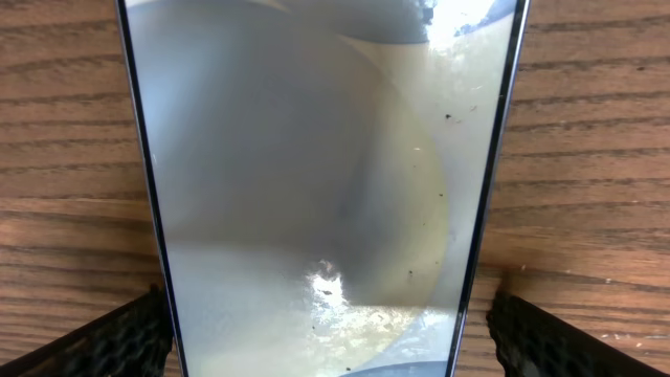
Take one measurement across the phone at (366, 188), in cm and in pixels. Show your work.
True size ≈ 7.9 cm
Opposite edges: (148, 188), (490, 188)
Apparent size = 490 - 148 = 342 px
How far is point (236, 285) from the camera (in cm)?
8.5
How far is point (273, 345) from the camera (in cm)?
9.1
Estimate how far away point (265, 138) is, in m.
0.071
